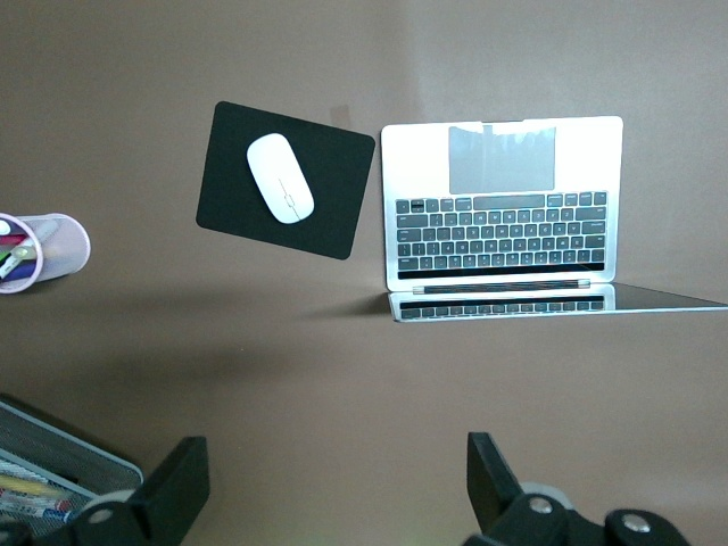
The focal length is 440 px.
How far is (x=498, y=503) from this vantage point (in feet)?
0.374

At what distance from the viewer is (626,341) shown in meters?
0.597

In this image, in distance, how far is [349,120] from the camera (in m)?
0.554

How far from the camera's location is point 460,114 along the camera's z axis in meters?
0.552

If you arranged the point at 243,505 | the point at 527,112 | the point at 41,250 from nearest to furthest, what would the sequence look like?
1. the point at 41,250
2. the point at 527,112
3. the point at 243,505

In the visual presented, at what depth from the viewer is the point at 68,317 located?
598 millimetres

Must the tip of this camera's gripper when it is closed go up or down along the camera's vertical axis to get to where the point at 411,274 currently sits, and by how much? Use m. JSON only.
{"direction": "up", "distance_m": 0.066}

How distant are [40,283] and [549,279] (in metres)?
0.682

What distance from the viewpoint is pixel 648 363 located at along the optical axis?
60.2cm

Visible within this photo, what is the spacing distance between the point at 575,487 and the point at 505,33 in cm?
62.4

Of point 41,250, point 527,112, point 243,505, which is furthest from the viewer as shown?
point 243,505

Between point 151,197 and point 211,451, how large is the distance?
0.362m

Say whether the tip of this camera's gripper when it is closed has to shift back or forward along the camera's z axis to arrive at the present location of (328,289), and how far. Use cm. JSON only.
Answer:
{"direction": "forward", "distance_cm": 42.5}

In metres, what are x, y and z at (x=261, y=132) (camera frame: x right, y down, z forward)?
(-0.135, -0.184, 0.556)

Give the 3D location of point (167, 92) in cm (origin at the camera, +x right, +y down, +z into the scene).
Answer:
(-25.1, -23.3, 55.0)

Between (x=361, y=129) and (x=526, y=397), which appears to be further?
(x=526, y=397)

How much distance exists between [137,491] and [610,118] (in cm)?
61.6

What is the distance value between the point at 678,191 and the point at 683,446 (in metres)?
0.359

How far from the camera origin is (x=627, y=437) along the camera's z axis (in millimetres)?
619

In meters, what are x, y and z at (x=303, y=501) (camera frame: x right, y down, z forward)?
(-0.094, 0.325, 0.639)

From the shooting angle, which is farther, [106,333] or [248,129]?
[106,333]

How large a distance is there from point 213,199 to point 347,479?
43.2 centimetres

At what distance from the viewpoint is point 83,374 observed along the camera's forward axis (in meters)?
0.610

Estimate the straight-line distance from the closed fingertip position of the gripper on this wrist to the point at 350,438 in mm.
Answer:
487

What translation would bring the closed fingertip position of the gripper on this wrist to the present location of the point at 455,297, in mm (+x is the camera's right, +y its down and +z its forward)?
(124, -37, 407)

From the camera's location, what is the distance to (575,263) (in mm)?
573

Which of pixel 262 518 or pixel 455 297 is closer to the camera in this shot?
pixel 455 297
